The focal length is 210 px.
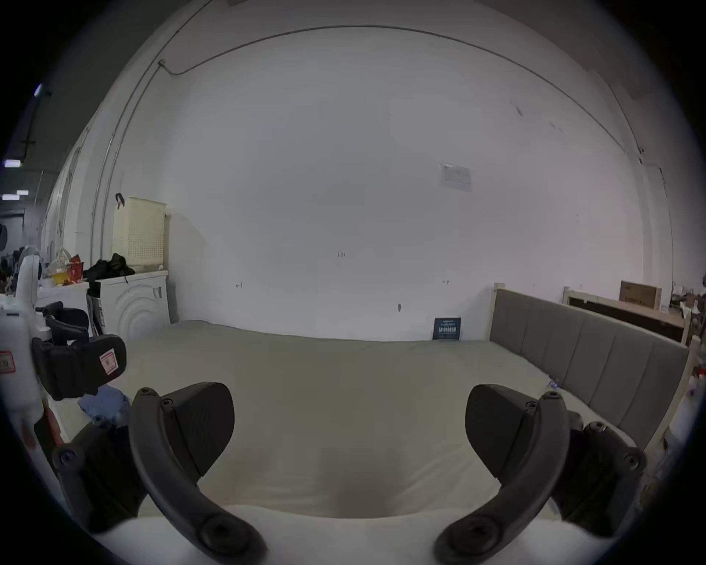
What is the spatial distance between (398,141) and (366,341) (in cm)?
118.6

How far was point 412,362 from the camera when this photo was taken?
0.849m

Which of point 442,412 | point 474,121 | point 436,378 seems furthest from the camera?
point 474,121

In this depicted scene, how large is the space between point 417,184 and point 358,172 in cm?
34.5

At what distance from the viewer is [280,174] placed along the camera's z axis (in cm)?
109.9

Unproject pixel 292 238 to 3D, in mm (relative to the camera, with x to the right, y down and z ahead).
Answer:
(-347, -252, 1137)

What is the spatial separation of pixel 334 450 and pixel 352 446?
4.7cm

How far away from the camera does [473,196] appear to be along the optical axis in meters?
1.072

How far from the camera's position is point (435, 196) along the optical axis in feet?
3.558

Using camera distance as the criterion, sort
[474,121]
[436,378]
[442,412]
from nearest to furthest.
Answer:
[442,412]
[436,378]
[474,121]

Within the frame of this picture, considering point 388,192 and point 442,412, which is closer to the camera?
point 442,412

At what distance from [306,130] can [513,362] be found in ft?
5.512

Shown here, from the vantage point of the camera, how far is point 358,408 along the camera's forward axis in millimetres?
543

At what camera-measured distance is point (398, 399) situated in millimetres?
586

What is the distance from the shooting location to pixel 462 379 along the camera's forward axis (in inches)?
26.18

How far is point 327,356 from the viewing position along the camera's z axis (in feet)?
2.935

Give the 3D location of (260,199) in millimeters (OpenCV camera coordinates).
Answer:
(-557, -501, 1119)

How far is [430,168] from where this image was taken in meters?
1.065

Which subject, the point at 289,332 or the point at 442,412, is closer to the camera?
the point at 442,412

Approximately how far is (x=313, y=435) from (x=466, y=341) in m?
0.983

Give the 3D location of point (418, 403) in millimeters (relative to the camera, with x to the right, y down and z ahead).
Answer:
(203, 375, 562)

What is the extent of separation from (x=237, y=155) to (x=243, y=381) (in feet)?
4.406

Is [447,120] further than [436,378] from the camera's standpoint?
Yes
